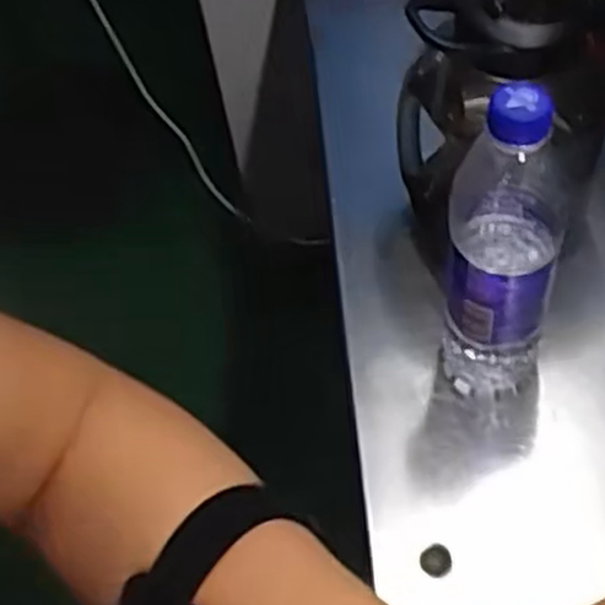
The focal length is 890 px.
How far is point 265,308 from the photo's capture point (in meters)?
1.148

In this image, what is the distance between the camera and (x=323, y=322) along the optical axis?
1.119 m

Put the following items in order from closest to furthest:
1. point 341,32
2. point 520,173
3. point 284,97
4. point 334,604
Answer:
point 334,604, point 520,173, point 341,32, point 284,97

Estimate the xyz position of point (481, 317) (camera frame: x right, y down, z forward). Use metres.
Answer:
(0.104, 0.008, 0.511)

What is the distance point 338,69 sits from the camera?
35.62 inches

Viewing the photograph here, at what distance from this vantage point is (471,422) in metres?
0.583

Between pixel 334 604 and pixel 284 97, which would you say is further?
pixel 284 97

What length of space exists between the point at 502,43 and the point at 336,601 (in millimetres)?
320

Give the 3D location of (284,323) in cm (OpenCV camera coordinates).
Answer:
(-2.1, 2.4, 114.3)

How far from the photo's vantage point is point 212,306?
3.795 ft

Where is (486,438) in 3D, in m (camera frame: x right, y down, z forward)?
(0.124, 0.091, 0.604)

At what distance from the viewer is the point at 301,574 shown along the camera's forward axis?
305 millimetres

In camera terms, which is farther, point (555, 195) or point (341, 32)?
point (341, 32)

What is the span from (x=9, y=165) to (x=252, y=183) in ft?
1.152

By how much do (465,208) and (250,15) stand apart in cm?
74.5

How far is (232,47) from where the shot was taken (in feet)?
3.883

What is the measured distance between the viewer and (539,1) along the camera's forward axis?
476 mm

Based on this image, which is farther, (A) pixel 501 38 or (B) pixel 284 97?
(B) pixel 284 97

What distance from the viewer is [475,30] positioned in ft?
1.597

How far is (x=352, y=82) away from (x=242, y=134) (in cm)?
44.1

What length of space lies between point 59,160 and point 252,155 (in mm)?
280

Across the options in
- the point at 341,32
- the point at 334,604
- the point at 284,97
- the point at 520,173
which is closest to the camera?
the point at 334,604

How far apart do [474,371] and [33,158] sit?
952 mm
